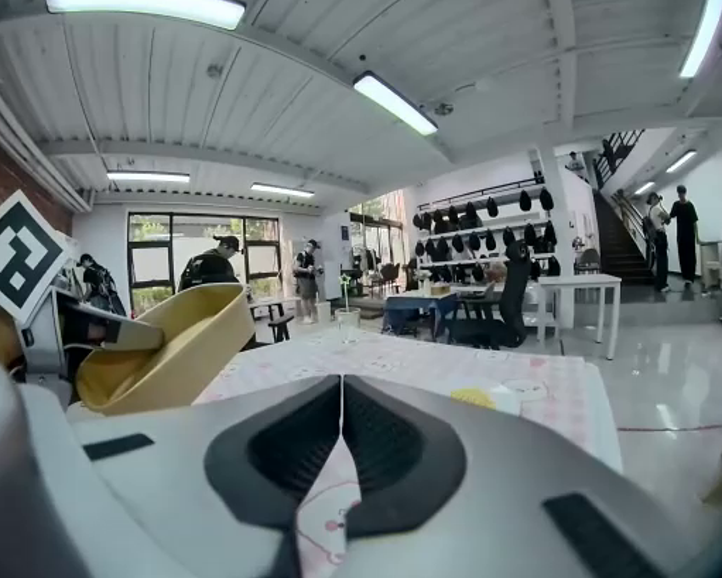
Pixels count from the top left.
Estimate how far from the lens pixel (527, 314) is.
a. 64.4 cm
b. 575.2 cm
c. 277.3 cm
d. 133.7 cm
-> c
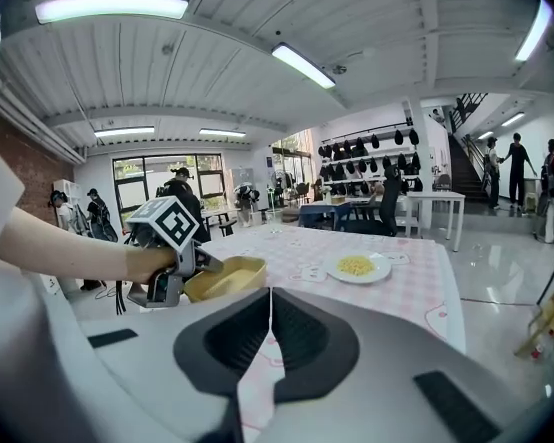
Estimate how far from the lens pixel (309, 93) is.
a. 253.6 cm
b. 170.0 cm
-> a
